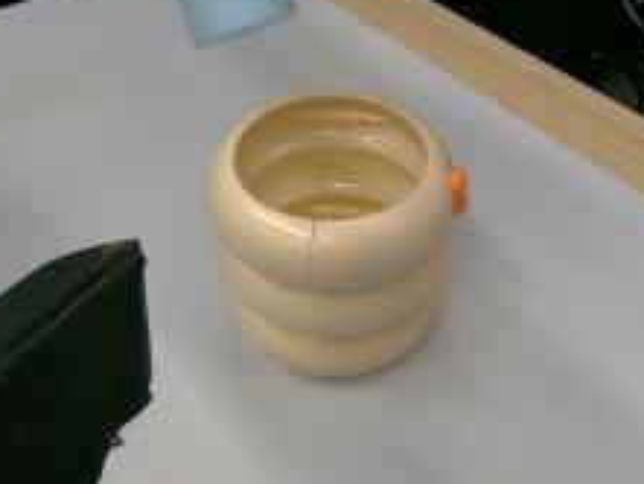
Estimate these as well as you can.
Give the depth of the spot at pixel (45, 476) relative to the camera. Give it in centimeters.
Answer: 7.1
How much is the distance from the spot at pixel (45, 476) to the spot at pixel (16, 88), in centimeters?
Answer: 45.4
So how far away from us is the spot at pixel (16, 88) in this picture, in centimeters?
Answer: 46.5
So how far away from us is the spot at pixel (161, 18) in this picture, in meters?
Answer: 0.522
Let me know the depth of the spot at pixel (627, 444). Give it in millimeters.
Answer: 270
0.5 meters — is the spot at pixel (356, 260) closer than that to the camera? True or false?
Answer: true
